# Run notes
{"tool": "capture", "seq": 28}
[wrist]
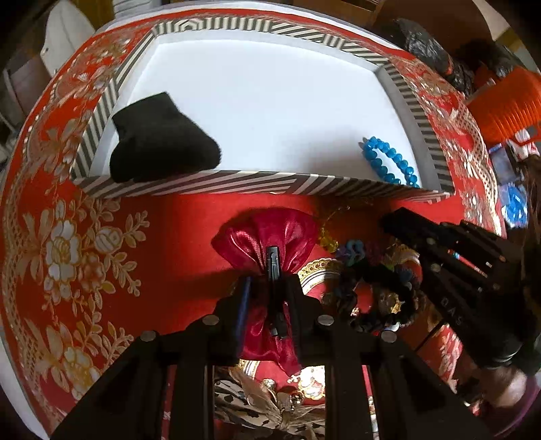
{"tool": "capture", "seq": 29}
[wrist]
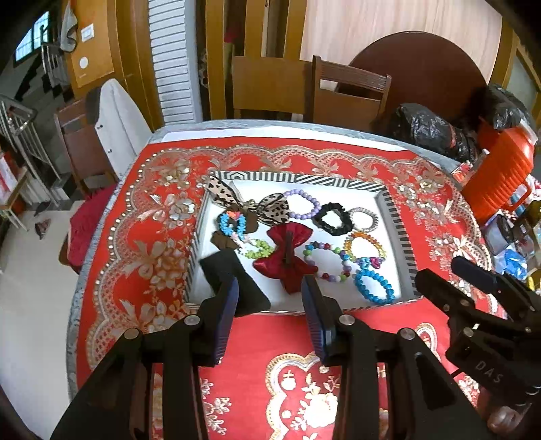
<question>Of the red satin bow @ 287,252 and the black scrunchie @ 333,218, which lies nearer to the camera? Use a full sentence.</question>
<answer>Weighing the red satin bow @ 287,252 against the black scrunchie @ 333,218 for camera distance, the nearer is the red satin bow.</answer>
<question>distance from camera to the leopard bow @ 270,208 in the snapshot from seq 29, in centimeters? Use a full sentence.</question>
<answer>The distance between the lens and the leopard bow @ 270,208 in the snapshot from seq 29 is 31.0 centimetres.</answer>
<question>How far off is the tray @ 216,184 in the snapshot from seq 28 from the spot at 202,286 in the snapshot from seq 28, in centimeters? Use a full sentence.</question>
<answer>Taking depth into account, the spot at 202,286 in the snapshot from seq 28 and the tray @ 216,184 in the snapshot from seq 28 are 6.3 centimetres apart.</answer>
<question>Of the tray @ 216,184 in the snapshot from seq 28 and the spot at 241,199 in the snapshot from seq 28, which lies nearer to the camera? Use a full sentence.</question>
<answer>Out of the tray @ 216,184 in the snapshot from seq 28 and the spot at 241,199 in the snapshot from seq 28, closest to the camera is the tray @ 216,184 in the snapshot from seq 28.</answer>
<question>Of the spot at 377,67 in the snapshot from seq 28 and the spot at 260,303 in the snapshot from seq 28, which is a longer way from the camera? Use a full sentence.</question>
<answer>Of the spot at 377,67 in the snapshot from seq 28 and the spot at 260,303 in the snapshot from seq 28, the camera is farther from the spot at 377,67 in the snapshot from seq 28.</answer>
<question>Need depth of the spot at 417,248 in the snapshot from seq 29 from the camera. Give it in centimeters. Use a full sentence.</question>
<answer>In camera coordinates, the spot at 417,248 in the snapshot from seq 29 has a depth of 32.7 centimetres.</answer>
